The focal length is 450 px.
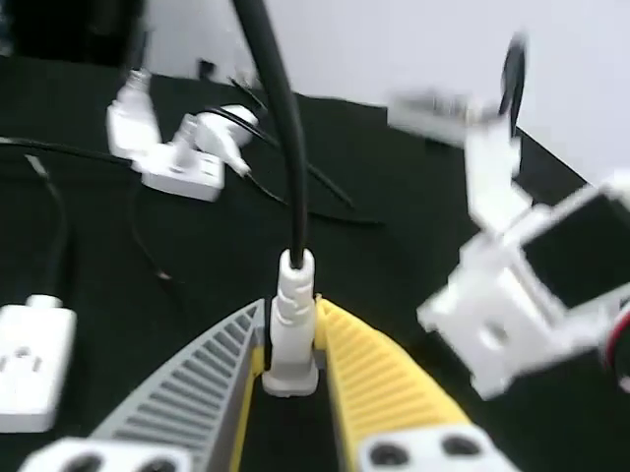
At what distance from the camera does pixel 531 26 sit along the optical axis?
645mm

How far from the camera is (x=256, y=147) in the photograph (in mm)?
393

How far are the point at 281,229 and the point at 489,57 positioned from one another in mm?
560

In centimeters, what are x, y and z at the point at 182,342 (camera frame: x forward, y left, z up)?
(23.4, 6.3, -5.9)

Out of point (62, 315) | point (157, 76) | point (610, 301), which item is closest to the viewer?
point (610, 301)

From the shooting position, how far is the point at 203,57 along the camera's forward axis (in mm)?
1310

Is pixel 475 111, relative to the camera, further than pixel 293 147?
Yes

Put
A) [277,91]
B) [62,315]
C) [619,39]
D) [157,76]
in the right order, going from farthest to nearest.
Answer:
[619,39] > [157,76] > [62,315] > [277,91]

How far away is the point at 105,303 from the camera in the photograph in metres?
0.235

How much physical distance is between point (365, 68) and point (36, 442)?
0.866 m

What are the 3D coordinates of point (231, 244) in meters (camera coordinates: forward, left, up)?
(0.298, 0.048, -0.009)

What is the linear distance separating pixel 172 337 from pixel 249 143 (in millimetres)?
210

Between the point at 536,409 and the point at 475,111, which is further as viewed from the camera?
the point at 536,409

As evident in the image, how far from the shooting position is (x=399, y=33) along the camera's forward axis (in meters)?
0.832

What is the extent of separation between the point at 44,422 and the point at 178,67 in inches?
51.57

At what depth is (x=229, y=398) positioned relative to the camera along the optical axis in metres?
0.089

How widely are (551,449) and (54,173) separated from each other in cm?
34.9

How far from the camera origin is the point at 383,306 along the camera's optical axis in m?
0.304

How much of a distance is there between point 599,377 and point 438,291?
0.131 meters

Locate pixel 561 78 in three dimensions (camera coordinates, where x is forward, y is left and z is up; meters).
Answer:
(0.624, -0.358, 0.212)

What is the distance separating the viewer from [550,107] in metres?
0.644

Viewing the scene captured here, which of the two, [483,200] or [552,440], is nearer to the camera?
[483,200]

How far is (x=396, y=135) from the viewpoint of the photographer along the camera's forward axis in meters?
0.512
